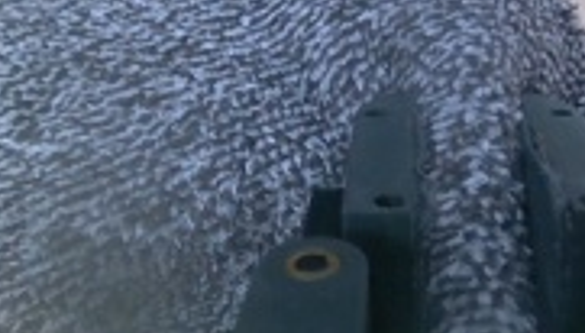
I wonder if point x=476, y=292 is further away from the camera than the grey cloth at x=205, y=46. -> No.
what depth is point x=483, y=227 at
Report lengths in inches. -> Depth: 3.0 inches.
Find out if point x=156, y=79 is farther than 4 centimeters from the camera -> Yes.
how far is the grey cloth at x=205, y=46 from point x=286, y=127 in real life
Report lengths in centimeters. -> Around 1.6 centimeters, point to point.
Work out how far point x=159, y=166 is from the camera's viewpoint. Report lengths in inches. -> It's 3.6 inches away.
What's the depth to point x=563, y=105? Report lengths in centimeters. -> I'd say 8.5 centimeters.
